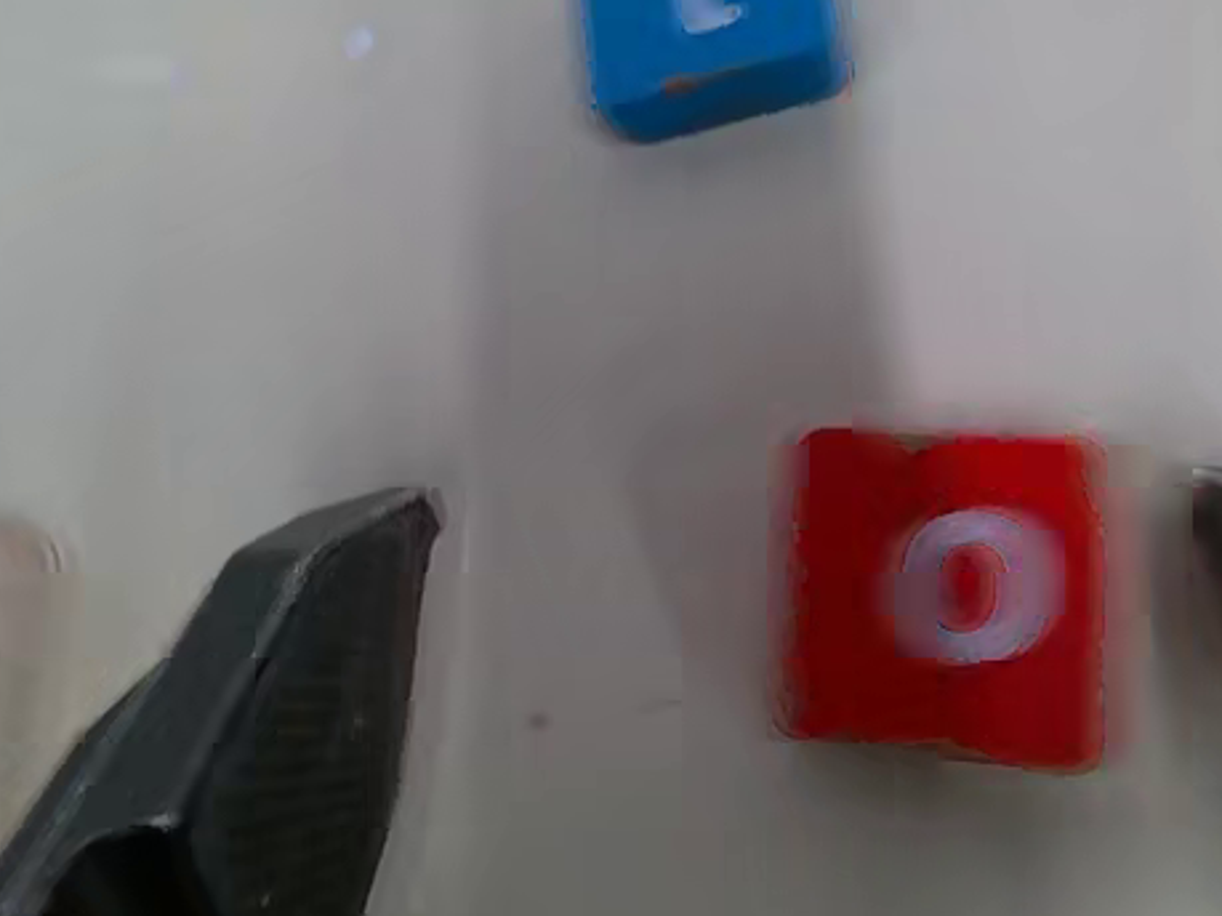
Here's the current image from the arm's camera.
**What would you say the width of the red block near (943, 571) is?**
I'd estimate 1.0 inches.

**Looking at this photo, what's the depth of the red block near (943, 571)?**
Depth: 3.6 inches.

